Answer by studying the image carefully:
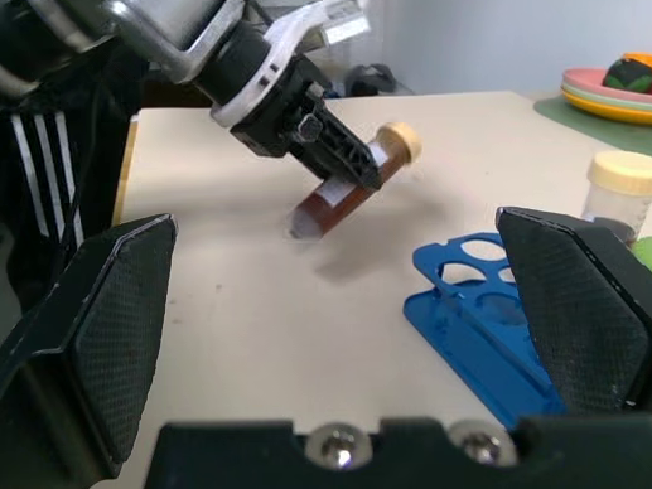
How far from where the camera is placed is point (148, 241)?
0.087 m

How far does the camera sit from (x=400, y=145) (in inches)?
13.29

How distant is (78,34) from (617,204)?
290 millimetres

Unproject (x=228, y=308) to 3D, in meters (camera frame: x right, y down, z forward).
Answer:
(-0.063, 0.041, 0.321)

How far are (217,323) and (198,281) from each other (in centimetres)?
4.6

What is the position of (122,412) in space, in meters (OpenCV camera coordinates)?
(-0.029, 0.024, 0.071)

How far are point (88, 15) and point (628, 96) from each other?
64.1cm

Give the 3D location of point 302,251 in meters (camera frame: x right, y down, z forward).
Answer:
(-0.018, 0.005, 0.377)

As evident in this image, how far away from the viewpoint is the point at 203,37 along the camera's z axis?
0.806 ft

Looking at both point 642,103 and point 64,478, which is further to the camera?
point 642,103

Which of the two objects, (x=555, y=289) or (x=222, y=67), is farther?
(x=222, y=67)

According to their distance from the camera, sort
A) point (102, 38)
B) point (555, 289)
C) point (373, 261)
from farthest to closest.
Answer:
point (373, 261) > point (102, 38) > point (555, 289)

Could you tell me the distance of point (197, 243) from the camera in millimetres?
382

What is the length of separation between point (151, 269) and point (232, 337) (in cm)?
22.1

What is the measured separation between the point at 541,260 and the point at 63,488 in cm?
8.1

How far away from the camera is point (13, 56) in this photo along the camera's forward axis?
0.250 m

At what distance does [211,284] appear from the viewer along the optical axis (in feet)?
1.120

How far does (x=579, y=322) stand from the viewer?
0.253 ft

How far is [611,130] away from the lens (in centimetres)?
65.3

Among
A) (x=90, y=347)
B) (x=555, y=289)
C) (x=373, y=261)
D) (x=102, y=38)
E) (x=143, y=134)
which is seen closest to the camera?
(x=90, y=347)

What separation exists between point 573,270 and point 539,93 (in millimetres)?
817

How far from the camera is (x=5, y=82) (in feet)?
0.844
